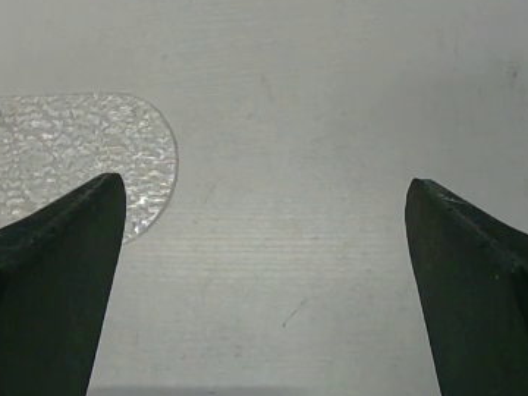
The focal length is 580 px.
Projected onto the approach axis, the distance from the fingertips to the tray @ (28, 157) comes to 0.18 meters.
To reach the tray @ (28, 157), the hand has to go left.
